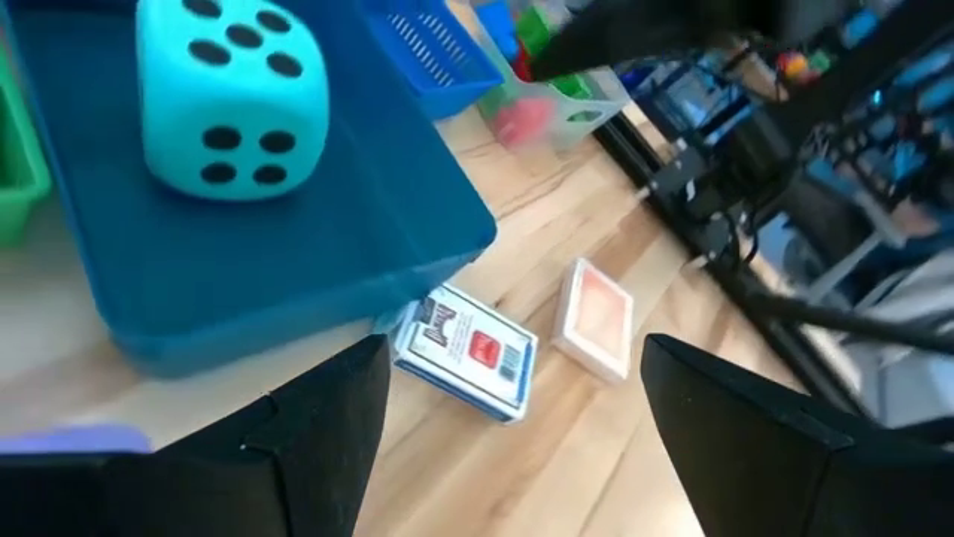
(1) How much lateral travel brings the tool tip in line with the large blue bin at (x=224, y=278)? A rough figure will do. Answer in a sentence.
Solution: The left/right gap between the gripper fingers and the large blue bin at (x=224, y=278) measures 150 millimetres to the left.
(2) How much lateral travel brings the tool tip in line with the die? A rough figure will do. Answer in a sentence.
Solution: The left/right gap between the gripper fingers and the die measures 121 millimetres to the left.
(3) How far is the die from the tool's pointing line, up or down, in the wrist camera image? A rough figure will do. Answer in a sentence.
Solution: In the wrist view, the vertical jog that puts the tool tip in line with the die is 63 millimetres up.
